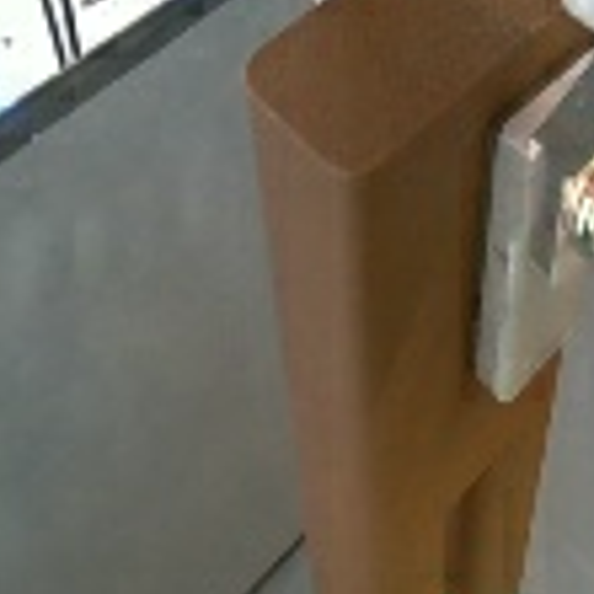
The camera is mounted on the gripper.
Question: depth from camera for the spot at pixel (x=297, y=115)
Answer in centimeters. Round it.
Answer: 12 centimeters.

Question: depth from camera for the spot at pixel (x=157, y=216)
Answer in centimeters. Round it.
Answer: 45 centimeters.

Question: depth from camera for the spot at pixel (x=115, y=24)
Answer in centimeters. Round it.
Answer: 61 centimeters.

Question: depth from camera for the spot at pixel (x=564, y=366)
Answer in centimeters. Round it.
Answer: 53 centimeters.

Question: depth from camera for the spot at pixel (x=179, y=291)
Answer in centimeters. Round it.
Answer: 45 centimeters.

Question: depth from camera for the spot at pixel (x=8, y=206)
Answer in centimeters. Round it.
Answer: 42 centimeters.

